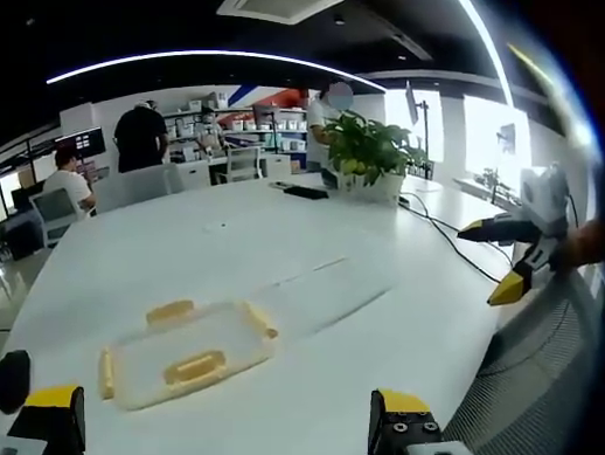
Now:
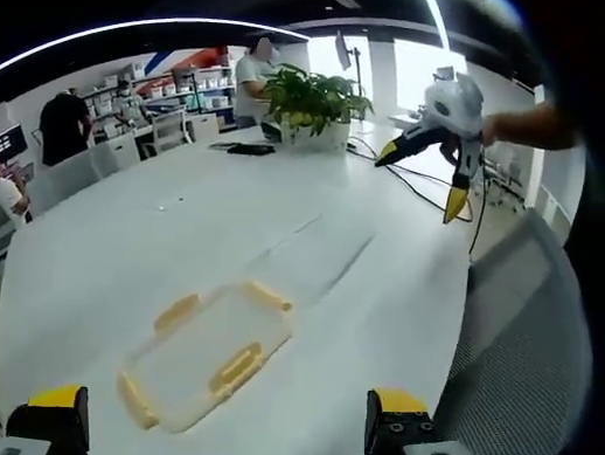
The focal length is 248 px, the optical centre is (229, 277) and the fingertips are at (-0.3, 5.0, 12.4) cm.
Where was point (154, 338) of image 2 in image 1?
[145, 330]
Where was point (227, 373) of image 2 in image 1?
[182, 369]
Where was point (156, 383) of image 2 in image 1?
[129, 365]
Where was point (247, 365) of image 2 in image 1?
[206, 370]
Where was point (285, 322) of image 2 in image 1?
[264, 345]
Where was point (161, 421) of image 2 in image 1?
[117, 395]
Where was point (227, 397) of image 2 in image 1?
[181, 394]
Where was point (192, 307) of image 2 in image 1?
[185, 312]
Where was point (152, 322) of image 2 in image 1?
[145, 314]
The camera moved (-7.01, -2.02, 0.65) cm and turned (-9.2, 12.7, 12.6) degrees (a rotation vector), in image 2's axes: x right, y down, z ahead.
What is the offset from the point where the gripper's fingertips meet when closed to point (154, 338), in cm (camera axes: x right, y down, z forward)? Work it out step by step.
Match in image 1: (145, 330)
Lens distortion: small
Corrected for the turn = (145, 330) rotated by (9.2, -12.7, -12.6) degrees = (92, 317)
Disparity in x = 92 − 154 = -62 px
Pixels from centre = 92 − 229 = -137 px
Depth = (focal length × move right − pixels from centre × move ahead) ÷ disparity = (248 × (-7.01) − (-137) × 0.65) ÷ (-62) = (-1738.48 − (-89.05)) ÷ (-62) = -1649.43 ÷ (-62) = 26.6 cm
Right of the camera ≈ -8.5 cm
Down from the camera ≈ 6.9 cm
Offset = (right, down, depth) − fingertips = (-8.5, 6.9, 26.6) − (-0.3, 5.0, 12.4) = (-8.2, 1.9, 14.2) cm
If I closed now, would that point be between the fingertips? no
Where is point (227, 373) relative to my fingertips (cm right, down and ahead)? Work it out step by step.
Match in image 1: (182, 369)
Lens distortion: small
Corrected for the turn = (182, 369) rotated by (9.2, -12.7, -12.6) degrees = (144, 344)
Disparity in x = 144 − 227 = -83 px
Pixels from centre = 144 − 229 = -85 px
Depth = (focal length × move right − pixels from centre × move ahead) ÷ disparity = (248 × (-7.01) − (-85) × 0.65) ÷ (-83) = (-1738.48 − (-55.25)) ÷ (-83) = -1683.23 ÷ (-83) = 20.3 cm
Right of the camera ≈ -0.2 cm
Down from the camera ≈ 8.2 cm
Offset = (right, down, depth) − fingertips = (-0.2, 8.2, 20.3) − (-0.3, 5.0, 12.4) = (0.1, 3.2, 7.9) cm
If I closed now, would that point be between the fingertips? no
